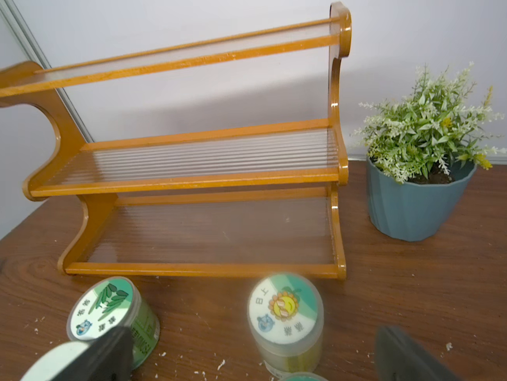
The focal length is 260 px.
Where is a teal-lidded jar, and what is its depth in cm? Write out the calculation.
Location: (111, 305)
Edge pixels: (79, 299), (158, 337)
Size in pixels = sqrt((158 - 79)^2 + (337 - 299)^2) = 88 px
True size: about 11.6 cm
Distance from the camera = focal length * true size / size in pixels = 260 * 11.6 / 88 = 34.3 cm
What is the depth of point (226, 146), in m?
0.420
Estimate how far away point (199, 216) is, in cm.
54.7
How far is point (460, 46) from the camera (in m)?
0.447
